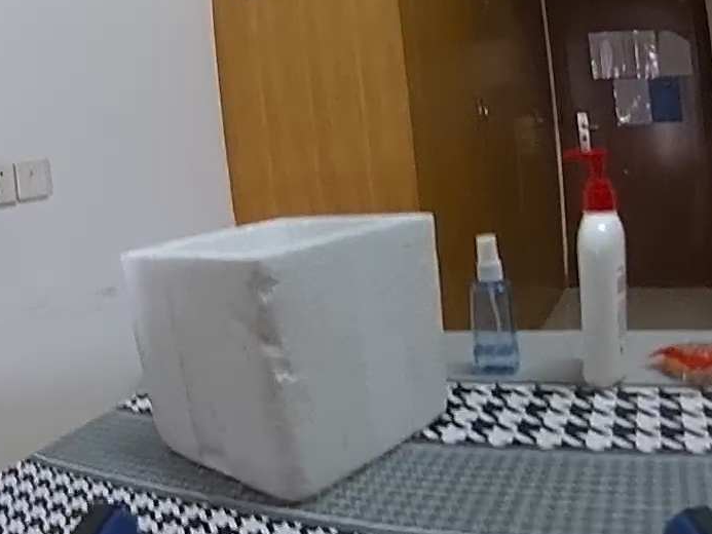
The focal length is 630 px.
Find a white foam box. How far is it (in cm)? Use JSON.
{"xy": [287, 340], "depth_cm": 36.6}
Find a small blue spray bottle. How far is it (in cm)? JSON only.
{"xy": [492, 299], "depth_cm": 56.9}
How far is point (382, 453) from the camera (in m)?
0.446
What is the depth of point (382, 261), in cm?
42.5
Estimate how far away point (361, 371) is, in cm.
41.8
